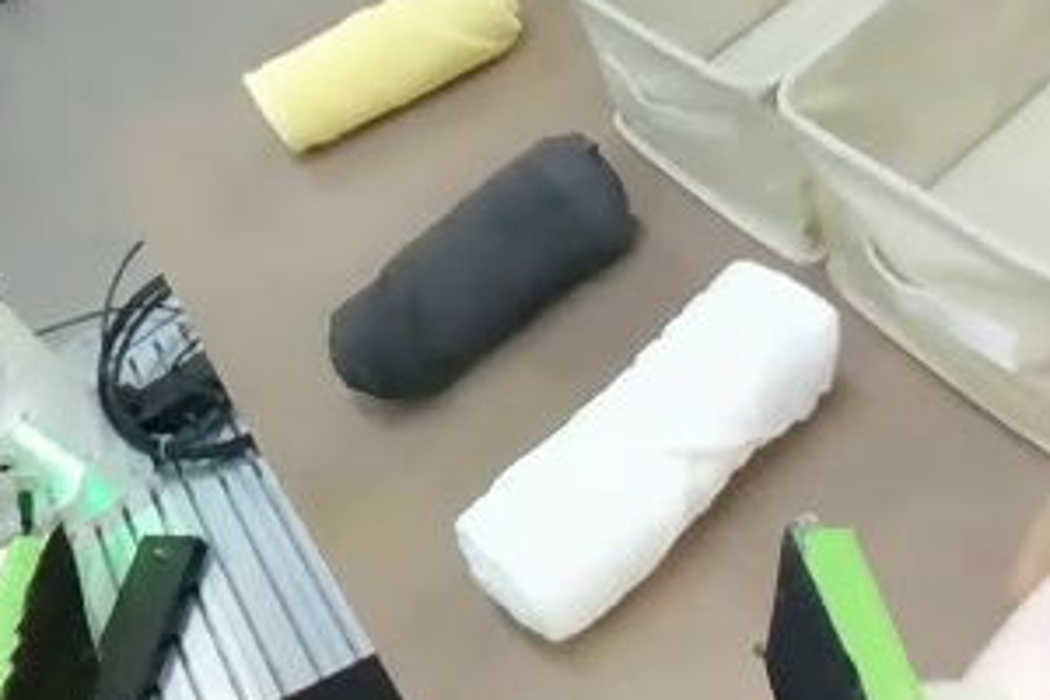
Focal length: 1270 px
Hey, quick question: would the white roll at pixel column 600, row 498 be too wide for the gripper if the fingers open to 2 inches? Yes.
Looking at this image, is the dark grey roll at pixel column 547, row 222 too wide for a gripper whose fingers open to 5 inches? No.
The yellow roll at pixel column 446, row 26 is where the white roll at pixel column 600, row 498 needs to go. Does it have to move closer to the camera or farther from the camera? Farther.
On screen, must the white roll at pixel column 600, row 498 move down or up to reach the dark grey roll at pixel column 547, row 222? Up.
